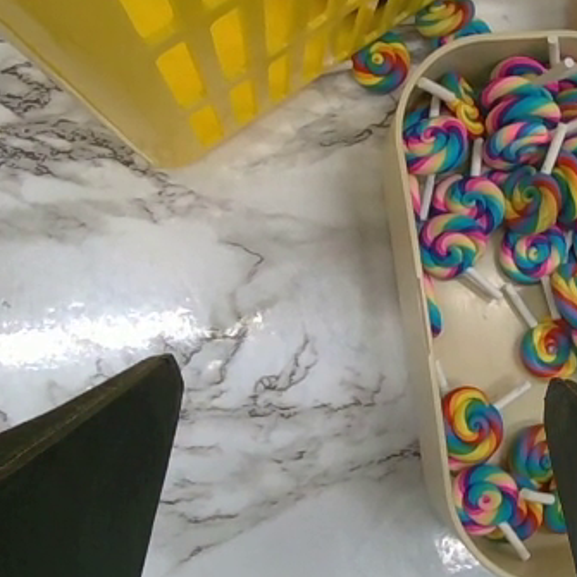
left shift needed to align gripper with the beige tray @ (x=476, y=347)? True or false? false
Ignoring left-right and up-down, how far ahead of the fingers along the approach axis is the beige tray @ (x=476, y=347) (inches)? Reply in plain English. Around 3.0 inches forward.
